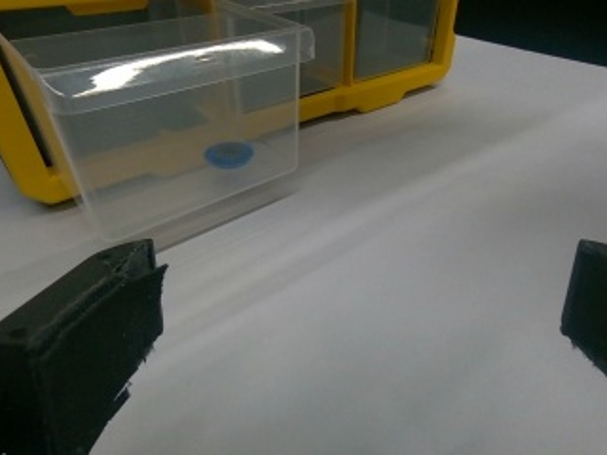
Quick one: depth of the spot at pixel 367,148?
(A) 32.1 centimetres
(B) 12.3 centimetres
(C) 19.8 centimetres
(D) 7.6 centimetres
(A) 32.1 centimetres
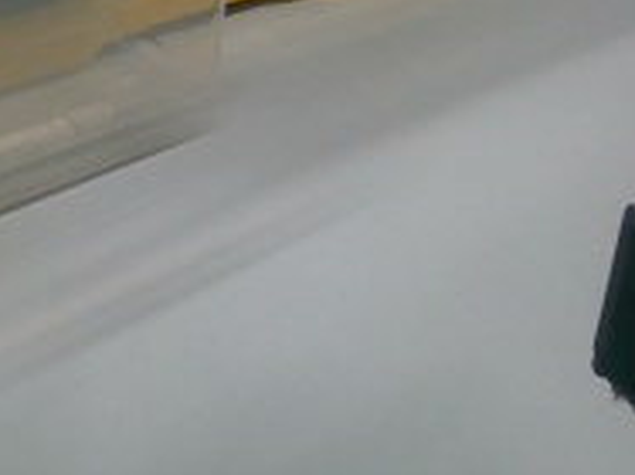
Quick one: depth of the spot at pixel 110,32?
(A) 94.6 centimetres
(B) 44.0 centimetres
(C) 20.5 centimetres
(C) 20.5 centimetres
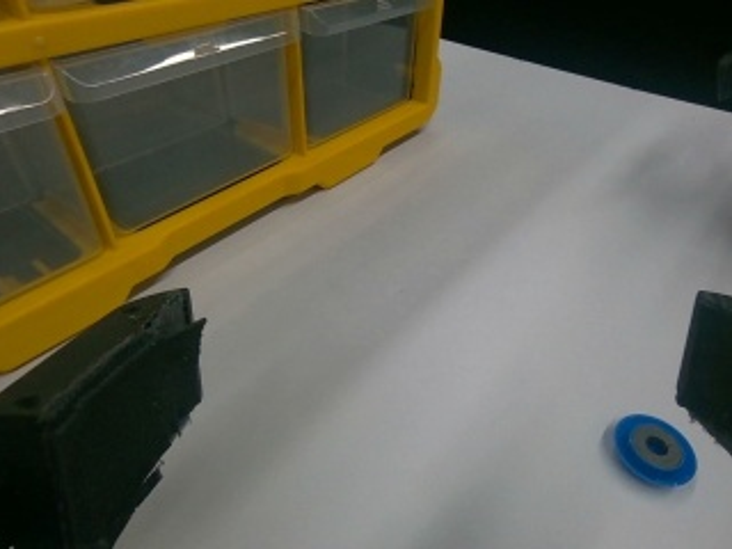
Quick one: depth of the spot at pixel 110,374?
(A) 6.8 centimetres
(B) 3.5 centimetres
(A) 6.8 centimetres
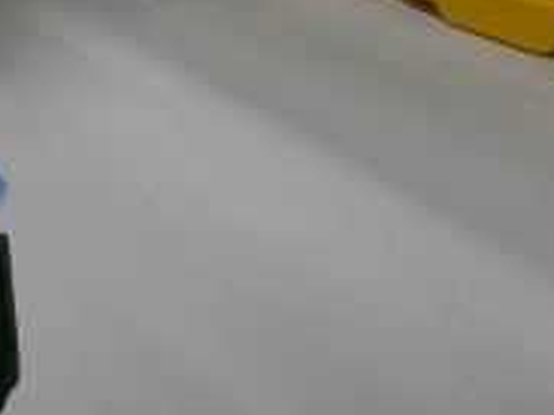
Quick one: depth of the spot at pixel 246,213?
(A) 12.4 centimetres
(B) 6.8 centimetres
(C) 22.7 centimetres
(C) 22.7 centimetres
